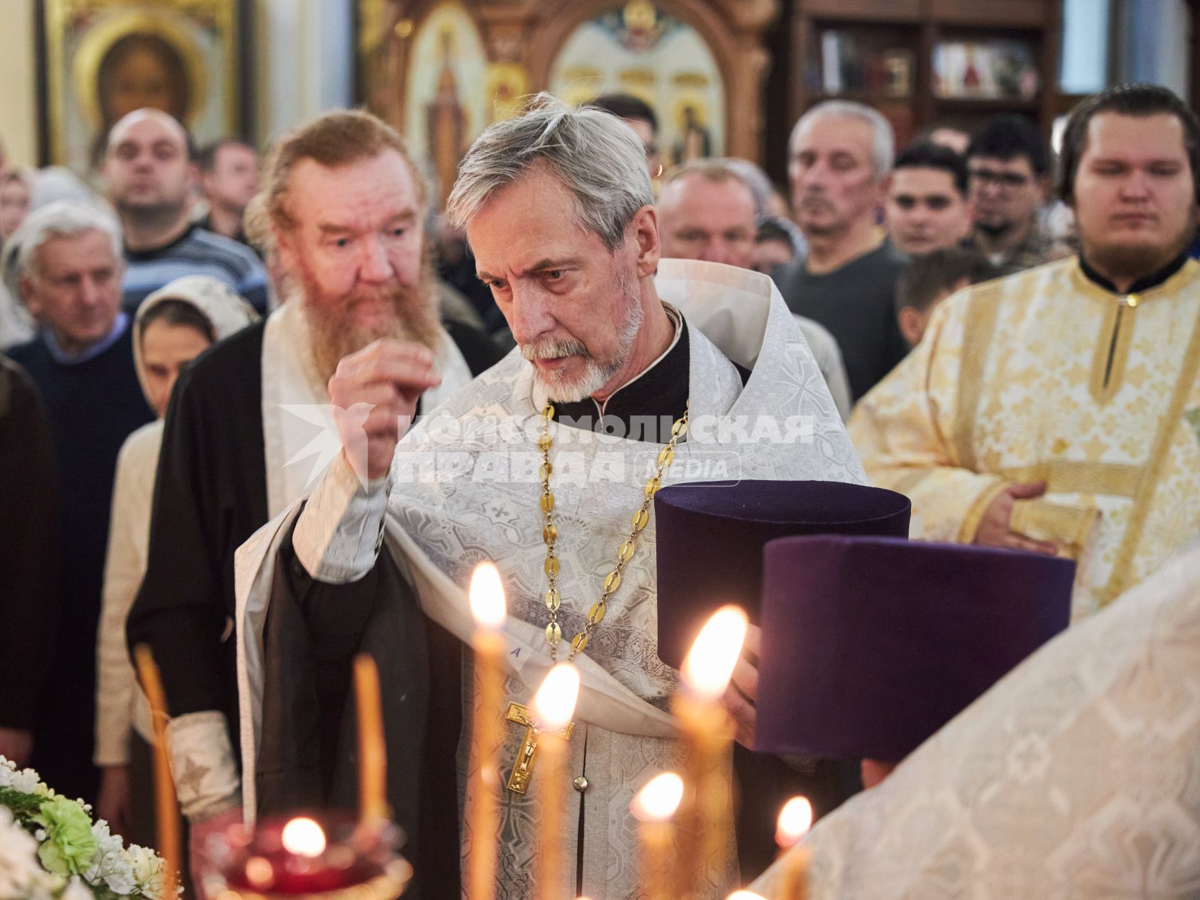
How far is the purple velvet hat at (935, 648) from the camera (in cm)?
120.5
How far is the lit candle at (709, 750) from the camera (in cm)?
114.6
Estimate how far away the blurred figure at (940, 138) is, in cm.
589.8
